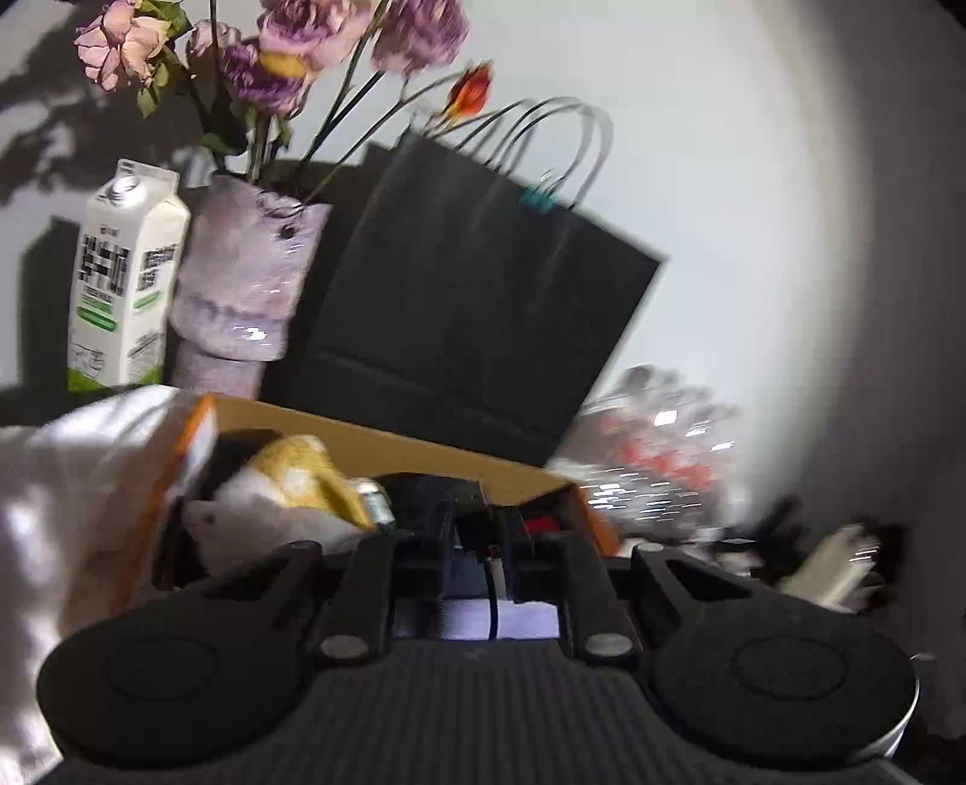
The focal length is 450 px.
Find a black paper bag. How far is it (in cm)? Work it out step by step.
Pixel: (474, 311)
Edge pixels: (339, 262), (590, 388)
Size in pixels = √((590 − 339)² + (388 − 262)²) = 281 px
Physical size ≈ 24.6 cm
Depth = focal length × physical size / size in pixels = 450 × 24.6 / 281 = 39.4 cm
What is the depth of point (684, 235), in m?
0.47
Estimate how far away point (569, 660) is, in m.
0.06
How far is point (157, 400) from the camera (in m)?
0.28
